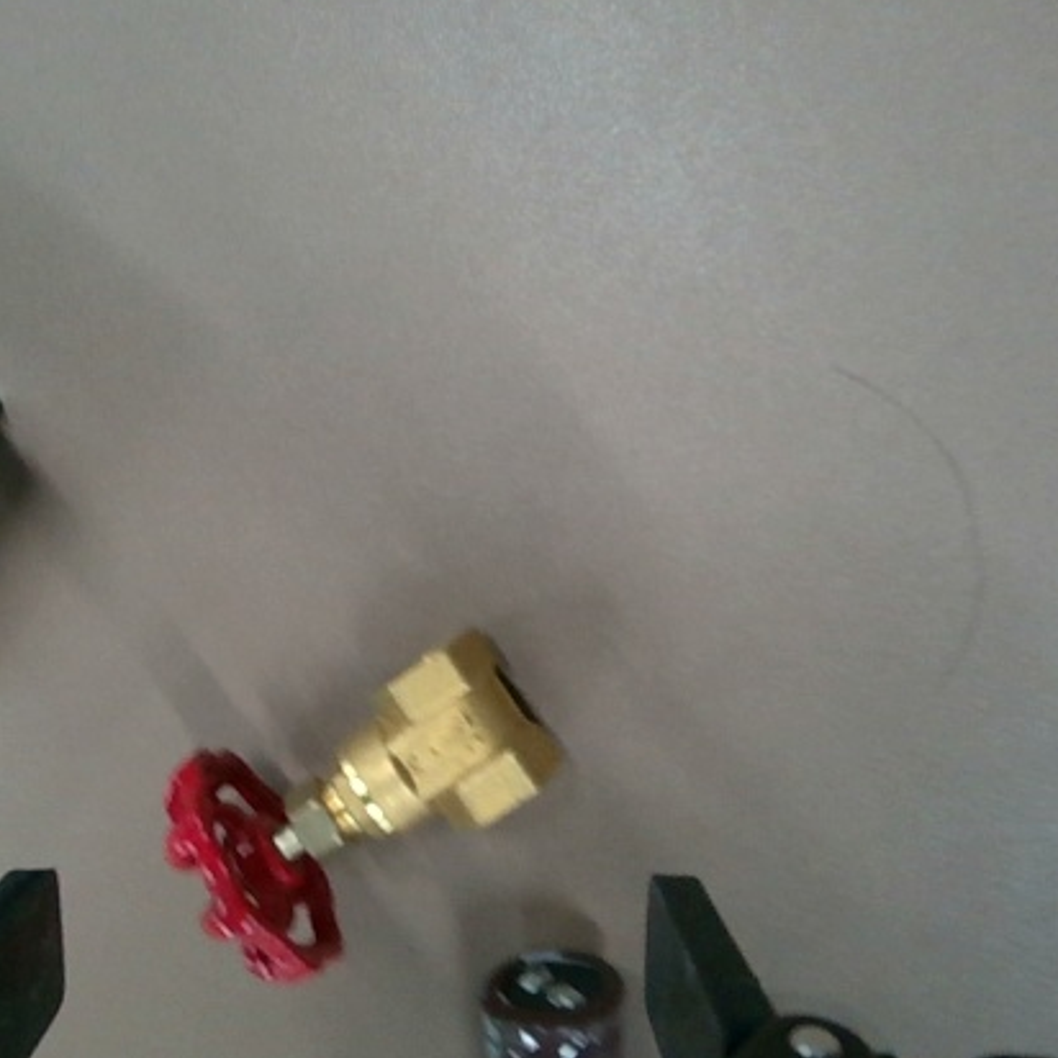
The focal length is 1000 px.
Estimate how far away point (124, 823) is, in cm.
24.8
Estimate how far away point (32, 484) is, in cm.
24.2
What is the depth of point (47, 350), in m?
0.236
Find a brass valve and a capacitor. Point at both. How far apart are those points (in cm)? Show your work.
Brass valve: pixel (371, 812), depth ~ 19.8 cm
Capacitor: pixel (550, 1056), depth ~ 19.5 cm
Gap in the image plane ~ 5.9 cm
Depth gap = 19.8 - 19.5 = 0.3 cm
Total distance = sqrt(gap in the image plane**2 + depth gap**2) = sqrt(5.9**2 + 0.3**2) = 5.9 cm
